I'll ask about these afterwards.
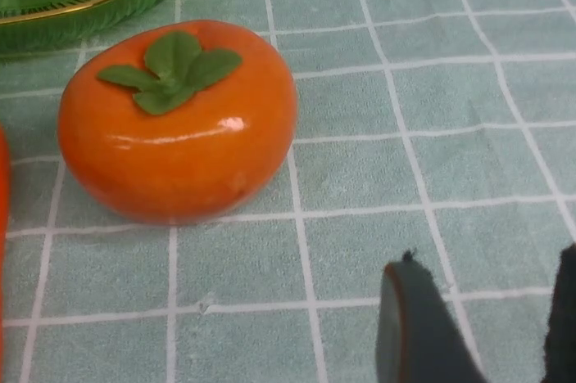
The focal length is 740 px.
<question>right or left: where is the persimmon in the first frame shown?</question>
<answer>left</answer>
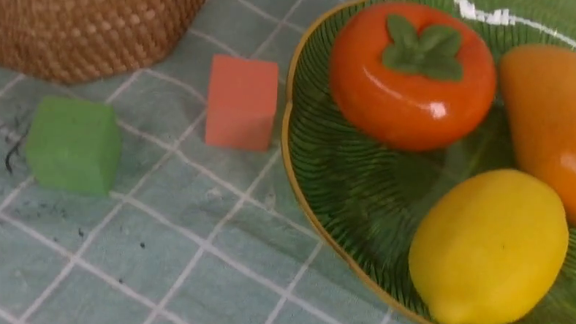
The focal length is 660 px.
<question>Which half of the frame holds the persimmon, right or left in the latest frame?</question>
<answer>right</answer>
